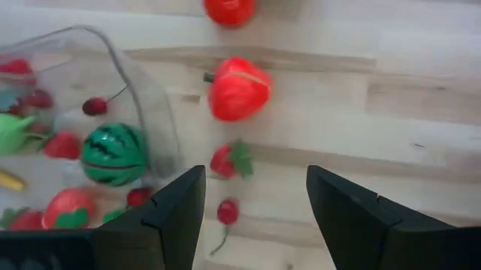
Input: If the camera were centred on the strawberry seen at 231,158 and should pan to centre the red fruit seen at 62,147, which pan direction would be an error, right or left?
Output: Right
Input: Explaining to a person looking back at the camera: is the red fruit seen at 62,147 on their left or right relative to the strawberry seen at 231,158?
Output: Right
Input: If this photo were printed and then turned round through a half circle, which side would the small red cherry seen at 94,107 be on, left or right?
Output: Right
